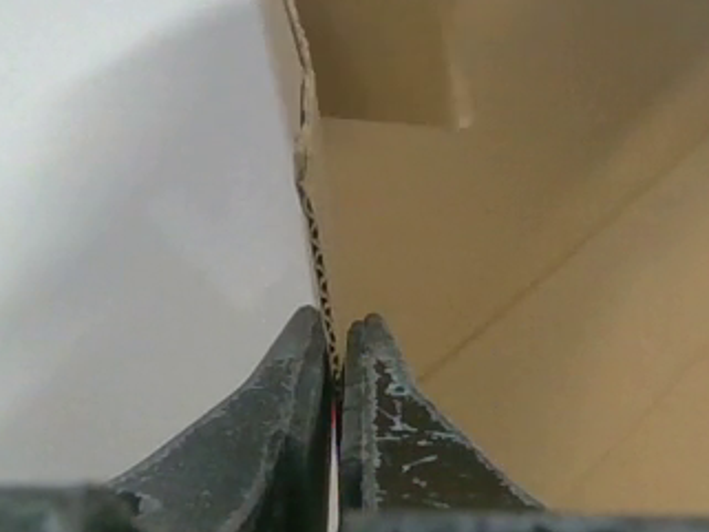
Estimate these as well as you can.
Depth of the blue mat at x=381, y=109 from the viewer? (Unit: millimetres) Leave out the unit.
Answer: No blue mat in view
Out of the box at x=601, y=18 and the surface at x=396, y=71, which is closer in?
Answer: surface at x=396, y=71
depth from camera for the surface at x=502, y=325
(Unit: millimetres) Leave out the unit.
Answer: 338
